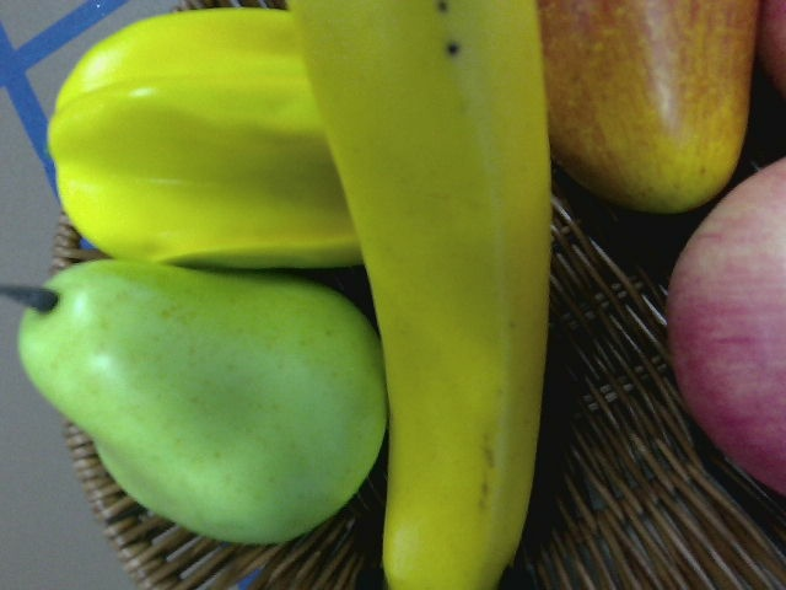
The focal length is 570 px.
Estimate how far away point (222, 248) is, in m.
0.13
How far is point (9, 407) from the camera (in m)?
0.21
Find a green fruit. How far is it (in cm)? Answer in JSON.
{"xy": [225, 392], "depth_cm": 12.4}
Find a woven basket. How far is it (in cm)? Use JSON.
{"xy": [640, 507], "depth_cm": 16.9}
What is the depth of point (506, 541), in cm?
12.9
